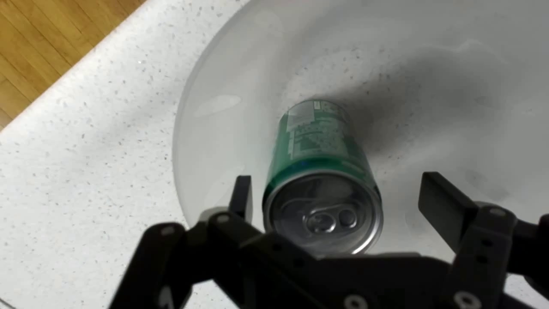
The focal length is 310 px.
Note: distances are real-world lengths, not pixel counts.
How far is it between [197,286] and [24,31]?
1.160 m

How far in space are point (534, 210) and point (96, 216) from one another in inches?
14.44

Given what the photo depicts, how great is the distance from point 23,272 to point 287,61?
331 millimetres

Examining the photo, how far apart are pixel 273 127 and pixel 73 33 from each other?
3.587 ft

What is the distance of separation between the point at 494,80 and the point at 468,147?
0.049 meters

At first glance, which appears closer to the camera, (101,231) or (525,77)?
(525,77)

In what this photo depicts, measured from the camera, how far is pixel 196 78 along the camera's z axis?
223mm

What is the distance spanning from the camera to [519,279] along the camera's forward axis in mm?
284

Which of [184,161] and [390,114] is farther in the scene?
[184,161]

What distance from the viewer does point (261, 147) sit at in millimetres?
240

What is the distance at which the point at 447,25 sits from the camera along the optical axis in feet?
0.653

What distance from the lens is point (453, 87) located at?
0.707 ft

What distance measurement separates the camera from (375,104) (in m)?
0.224

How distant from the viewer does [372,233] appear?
5.82 inches

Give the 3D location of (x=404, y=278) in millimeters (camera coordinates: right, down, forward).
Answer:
(36, 35, 89)

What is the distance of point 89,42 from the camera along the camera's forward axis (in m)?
1.034

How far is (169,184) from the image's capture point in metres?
0.260

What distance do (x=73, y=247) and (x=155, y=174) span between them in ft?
0.401

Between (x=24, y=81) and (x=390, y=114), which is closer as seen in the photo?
(x=390, y=114)

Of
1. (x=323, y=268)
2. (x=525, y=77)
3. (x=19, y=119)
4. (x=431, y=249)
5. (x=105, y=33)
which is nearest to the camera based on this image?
(x=323, y=268)

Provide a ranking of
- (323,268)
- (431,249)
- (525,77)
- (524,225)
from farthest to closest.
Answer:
(431,249), (525,77), (524,225), (323,268)

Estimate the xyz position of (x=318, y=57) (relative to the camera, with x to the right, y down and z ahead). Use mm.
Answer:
(28, -66, 211)

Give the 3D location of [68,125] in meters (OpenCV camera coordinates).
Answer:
(-0.160, -0.023, 0.242)
